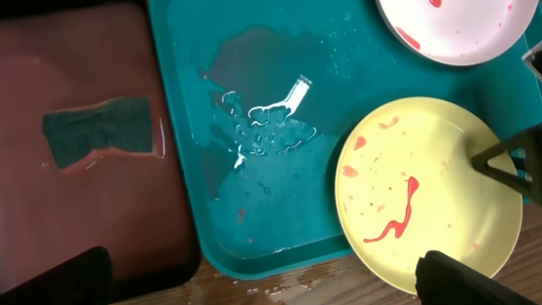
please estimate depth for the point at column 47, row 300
The camera is 2.7 inches from the point at column 47, row 300.
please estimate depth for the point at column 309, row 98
The camera is 12.6 inches from the point at column 309, row 98.
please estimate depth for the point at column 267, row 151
The camera is 12.2 inches from the point at column 267, row 151.
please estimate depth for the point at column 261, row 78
The camera is 12.3 inches from the point at column 261, row 78.
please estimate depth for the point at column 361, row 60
The camera is 13.0 inches from the point at column 361, row 60.
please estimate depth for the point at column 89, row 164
The camera is 11.0 inches from the point at column 89, row 164.
